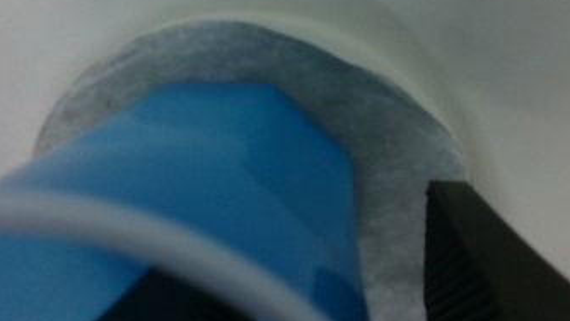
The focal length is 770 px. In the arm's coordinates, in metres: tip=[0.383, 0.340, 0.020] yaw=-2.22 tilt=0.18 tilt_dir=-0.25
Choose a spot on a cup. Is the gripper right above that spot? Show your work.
Cup: at (227, 181)
Spot straight below the gripper: (350, 237)
Error right in the image ≈ -0.020 m
Error up in the image ≈ 0.012 m
Image right, in the arm's axes = (cos(yaw), sin(yaw)) = (cos(-2.22), sin(-2.22)) = (-0.605, -0.797)
Image up, in the arm's axes = (-sin(yaw), cos(yaw)) = (0.797, -0.605)
Move = error right · image right + error up · image up = -0.020 · (-0.605, -0.797) + 0.012 · (0.797, -0.605) = (0.022, 0.009) m
New position = tip + move = (0.383, 0.340) + (0.022, 0.009) = (0.405, 0.349) m
Distance to move = √(0.022² + 0.009²) = 0.024 m
Lined up (within 0.02 m)? 0.024 ≥ 0.02, so no
